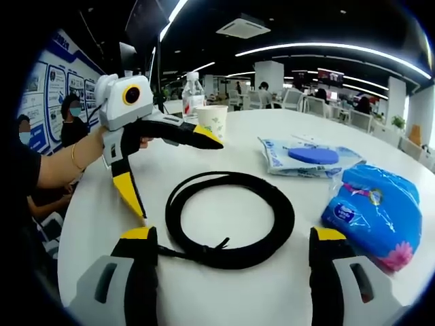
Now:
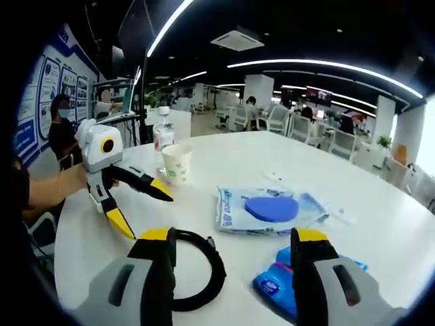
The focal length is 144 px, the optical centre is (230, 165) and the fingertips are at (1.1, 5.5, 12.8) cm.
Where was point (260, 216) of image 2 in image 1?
[307, 158]
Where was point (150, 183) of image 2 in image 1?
[193, 130]
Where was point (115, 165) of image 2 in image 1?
[144, 119]
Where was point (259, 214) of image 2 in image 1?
[306, 157]
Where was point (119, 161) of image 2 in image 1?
[148, 115]
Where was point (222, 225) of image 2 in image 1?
[273, 166]
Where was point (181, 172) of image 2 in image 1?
[218, 128]
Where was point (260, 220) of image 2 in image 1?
[307, 163]
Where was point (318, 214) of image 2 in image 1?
[358, 159]
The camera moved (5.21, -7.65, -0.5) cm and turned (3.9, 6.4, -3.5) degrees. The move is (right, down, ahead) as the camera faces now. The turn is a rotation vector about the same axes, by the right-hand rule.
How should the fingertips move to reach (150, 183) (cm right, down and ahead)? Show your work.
Match in image 1: (193, 130)
Lens distortion: too large to triangulate
Estimated depth ≈ 20.4 cm
Right of the camera ≈ -12.9 cm
Down from the camera ≈ 2.9 cm
From the fingertips = (right, down, depth) - fingertips = (-12.9, 2.9, 20.4) - (1.1, 5.5, 12.8) = (-14.0, -2.6, 7.6) cm
Between the fingers? no
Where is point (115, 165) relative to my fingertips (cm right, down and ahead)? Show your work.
Match in image 1: (144, 119)
Lens distortion: too large to triangulate
Estimated depth ≈ 18.9 cm
Right of the camera ≈ -19.9 cm
Down from the camera ≈ -0.1 cm
From the fingertips = (right, down, depth) - fingertips = (-19.9, -0.1, 18.9) - (1.1, 5.5, 12.8) = (-21.0, -5.6, 6.1) cm
Between the fingers? no
